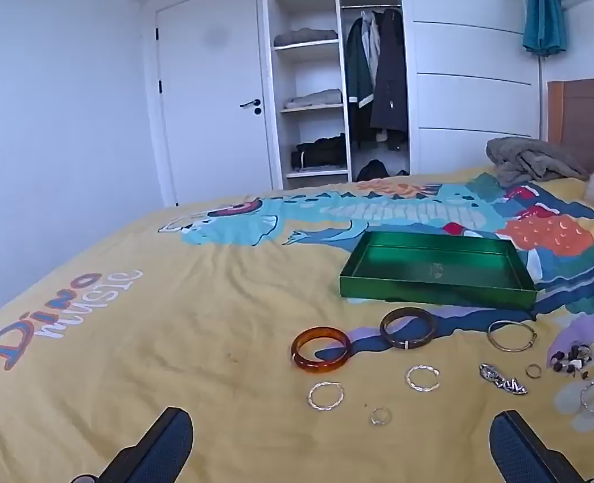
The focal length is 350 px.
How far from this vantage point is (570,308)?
39.7 centimetres

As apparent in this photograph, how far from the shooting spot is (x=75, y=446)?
0.286 m

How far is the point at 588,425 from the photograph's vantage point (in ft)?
0.715

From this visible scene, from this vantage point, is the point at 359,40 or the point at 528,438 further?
the point at 359,40

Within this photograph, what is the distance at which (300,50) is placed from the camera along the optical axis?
183.0 centimetres

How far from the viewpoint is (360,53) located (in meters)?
1.738

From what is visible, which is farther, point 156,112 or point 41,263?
point 156,112

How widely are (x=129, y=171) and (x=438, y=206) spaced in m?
2.226

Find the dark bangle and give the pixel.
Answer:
(409, 327)

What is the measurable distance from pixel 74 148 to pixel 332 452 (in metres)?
2.266

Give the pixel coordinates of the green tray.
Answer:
[439, 273]

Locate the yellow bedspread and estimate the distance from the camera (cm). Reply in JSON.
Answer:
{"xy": [163, 318], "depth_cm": 53.6}

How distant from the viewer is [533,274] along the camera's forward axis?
51.0 cm

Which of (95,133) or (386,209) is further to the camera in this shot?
(95,133)

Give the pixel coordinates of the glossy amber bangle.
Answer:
(321, 350)

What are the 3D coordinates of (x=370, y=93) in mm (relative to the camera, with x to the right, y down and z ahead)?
(372, -830, 1788)

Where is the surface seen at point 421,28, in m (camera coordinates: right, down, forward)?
(0.584, -1.149, 1.504)

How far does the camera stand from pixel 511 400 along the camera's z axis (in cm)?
28.5

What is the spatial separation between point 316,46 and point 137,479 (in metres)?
2.070

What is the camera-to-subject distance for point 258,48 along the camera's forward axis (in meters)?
2.235

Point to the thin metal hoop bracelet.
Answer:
[511, 337]

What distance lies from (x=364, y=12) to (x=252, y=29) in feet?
2.777
